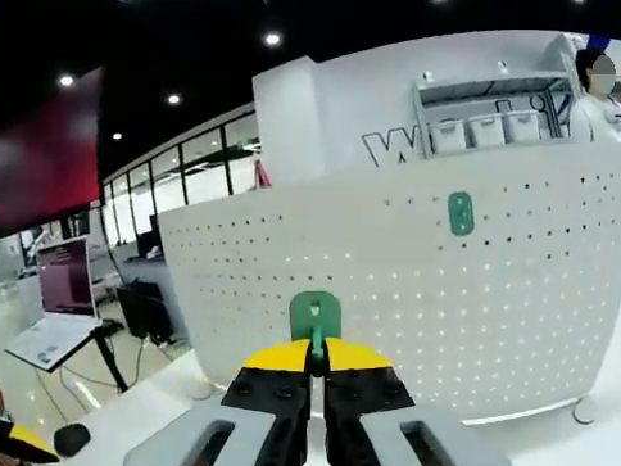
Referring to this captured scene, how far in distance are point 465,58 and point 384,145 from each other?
4.332 feet

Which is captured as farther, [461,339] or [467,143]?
[467,143]

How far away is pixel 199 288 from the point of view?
0.426 meters

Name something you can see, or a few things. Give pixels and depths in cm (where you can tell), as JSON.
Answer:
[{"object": "fixed hook", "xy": [459, 213], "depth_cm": 24.2}, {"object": "mounting plate", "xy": [416, 281], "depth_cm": 27.5}, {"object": "person", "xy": [602, 113]}, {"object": "green hook assembly", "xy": [314, 313], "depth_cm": 13.0}]

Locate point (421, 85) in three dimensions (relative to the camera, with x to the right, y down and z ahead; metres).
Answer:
(0.851, -1.120, 1.727)

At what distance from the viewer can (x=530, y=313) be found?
0.733ft

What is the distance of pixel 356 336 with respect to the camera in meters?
0.320

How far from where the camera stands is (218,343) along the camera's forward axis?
438 millimetres

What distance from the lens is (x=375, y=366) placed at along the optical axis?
0.281ft

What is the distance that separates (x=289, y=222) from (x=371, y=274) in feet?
0.374

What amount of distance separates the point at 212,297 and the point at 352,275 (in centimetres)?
24.2

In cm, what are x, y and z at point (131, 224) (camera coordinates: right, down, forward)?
(-383.6, -12.5, 490.2)

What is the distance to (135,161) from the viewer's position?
4.828 metres

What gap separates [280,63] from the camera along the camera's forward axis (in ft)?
9.273

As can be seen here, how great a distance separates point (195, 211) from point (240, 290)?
0.139 meters

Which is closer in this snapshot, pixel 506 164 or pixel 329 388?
pixel 329 388

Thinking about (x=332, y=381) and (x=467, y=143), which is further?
(x=467, y=143)

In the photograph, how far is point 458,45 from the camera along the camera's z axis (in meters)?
1.972
